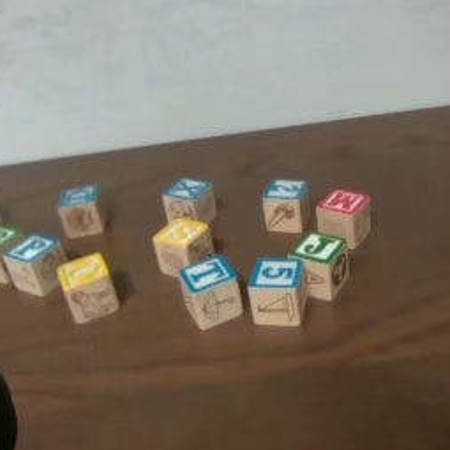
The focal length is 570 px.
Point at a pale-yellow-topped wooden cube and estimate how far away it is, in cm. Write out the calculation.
Location: (83, 274)
Edges: (78, 260), (100, 316)
Apparent size = √((100 - 78)² + (316 - 260)²) = 60 px
Physical size ≈ 4.0 cm
Depth = focal length · physical size / apparent size = 570 · 4.0 / 60 = 38.0 cm
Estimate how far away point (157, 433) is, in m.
0.296
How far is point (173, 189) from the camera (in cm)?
45.6
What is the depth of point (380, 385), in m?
0.309
